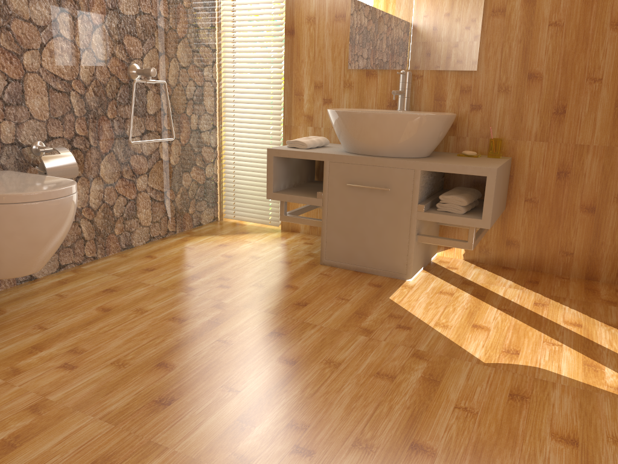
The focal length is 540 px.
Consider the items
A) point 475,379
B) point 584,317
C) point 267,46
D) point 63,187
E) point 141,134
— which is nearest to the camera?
point 475,379

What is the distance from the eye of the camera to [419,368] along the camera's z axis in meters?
1.74

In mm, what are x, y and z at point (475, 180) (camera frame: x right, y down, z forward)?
(870, -267, 2799)

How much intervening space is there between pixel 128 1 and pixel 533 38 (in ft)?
6.44

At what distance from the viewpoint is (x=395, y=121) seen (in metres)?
2.41

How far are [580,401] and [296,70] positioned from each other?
7.51ft

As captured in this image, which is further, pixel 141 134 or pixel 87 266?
pixel 141 134

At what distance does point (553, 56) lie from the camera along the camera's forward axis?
8.25 feet

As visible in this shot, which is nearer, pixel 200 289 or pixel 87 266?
pixel 200 289

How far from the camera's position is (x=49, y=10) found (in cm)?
225

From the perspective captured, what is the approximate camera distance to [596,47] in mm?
2430

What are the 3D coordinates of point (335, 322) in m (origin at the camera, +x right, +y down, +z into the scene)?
(0.10, 0.35, 2.07)

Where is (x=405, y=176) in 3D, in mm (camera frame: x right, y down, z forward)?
(441, -253, 2452)

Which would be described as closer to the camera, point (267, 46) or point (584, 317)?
point (584, 317)

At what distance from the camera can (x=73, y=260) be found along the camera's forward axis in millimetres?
2552

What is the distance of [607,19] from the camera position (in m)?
2.39

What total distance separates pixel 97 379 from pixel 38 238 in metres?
0.56

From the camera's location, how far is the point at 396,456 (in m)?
1.32

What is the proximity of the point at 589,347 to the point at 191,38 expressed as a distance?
254 cm

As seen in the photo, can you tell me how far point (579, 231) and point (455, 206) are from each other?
27.4 inches

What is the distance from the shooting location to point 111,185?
8.84 feet

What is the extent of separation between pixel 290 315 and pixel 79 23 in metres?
1.60

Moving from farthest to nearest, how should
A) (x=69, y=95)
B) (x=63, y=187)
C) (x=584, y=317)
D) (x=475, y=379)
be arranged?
(x=69, y=95) → (x=584, y=317) → (x=63, y=187) → (x=475, y=379)
